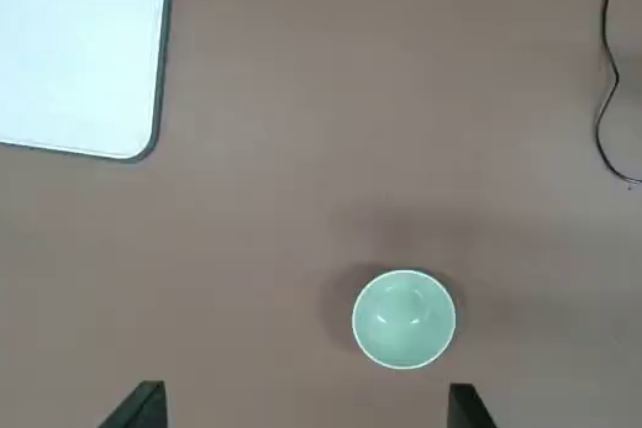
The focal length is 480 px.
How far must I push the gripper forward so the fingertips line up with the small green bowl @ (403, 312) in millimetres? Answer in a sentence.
The along-axis distance from the fingertips to the small green bowl works out to 431 mm.
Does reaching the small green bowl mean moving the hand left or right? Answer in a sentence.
Relative to the end effector, the small green bowl falls on the right.
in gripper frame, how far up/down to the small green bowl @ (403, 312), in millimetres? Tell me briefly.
Move 99 mm down.
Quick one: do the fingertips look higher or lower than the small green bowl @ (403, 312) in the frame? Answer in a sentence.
In the frame, the fingertips appear lower than the small green bowl @ (403, 312).
